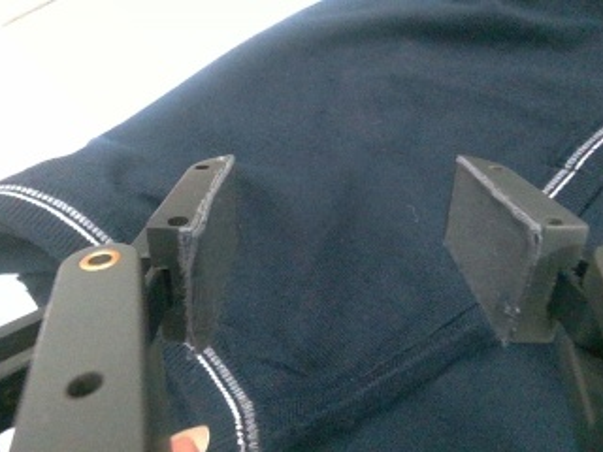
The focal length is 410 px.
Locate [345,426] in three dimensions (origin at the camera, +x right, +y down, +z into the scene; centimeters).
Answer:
(1.9, 8.7, 17.5)

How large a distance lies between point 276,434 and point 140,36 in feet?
0.944

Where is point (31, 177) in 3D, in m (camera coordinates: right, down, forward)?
(-0.126, -0.022, 0.193)

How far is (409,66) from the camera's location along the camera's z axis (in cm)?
27.9

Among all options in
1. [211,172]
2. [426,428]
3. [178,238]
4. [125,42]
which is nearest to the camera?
[178,238]

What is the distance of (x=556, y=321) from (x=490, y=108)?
8.48 inches

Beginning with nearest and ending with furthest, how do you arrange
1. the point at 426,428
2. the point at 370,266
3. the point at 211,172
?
the point at 211,172 < the point at 426,428 < the point at 370,266

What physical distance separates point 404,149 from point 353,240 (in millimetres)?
71

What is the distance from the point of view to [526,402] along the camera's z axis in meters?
0.177

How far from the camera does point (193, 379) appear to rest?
0.185 meters

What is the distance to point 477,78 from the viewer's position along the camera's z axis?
0.887 feet

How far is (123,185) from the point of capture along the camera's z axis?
0.215 metres

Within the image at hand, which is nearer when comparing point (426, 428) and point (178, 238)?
point (178, 238)

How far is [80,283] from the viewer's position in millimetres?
72

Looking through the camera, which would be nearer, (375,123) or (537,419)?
(537,419)

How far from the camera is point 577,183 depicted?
0.230 metres

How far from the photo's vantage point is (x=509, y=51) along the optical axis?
0.271 metres

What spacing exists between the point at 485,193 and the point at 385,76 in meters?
0.202

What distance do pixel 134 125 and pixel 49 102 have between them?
0.251ft

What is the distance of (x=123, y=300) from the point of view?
0.224 ft

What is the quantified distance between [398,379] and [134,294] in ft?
0.481

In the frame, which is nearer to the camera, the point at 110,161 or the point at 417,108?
the point at 110,161

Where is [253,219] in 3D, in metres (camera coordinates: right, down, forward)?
(-0.026, -0.004, 0.226)
